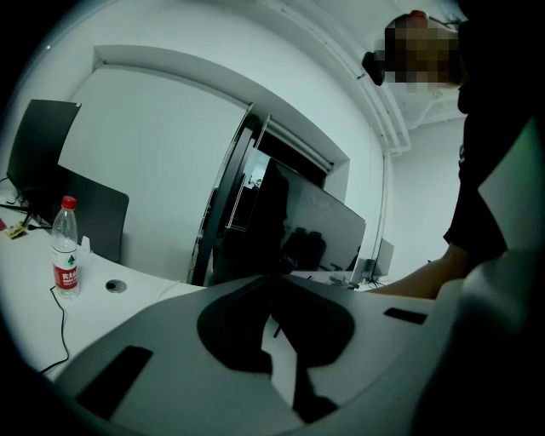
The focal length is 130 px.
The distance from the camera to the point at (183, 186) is 53.0 cm.
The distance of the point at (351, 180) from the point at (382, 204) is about 103.2 cm.
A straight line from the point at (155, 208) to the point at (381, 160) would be 255.6 cm long.
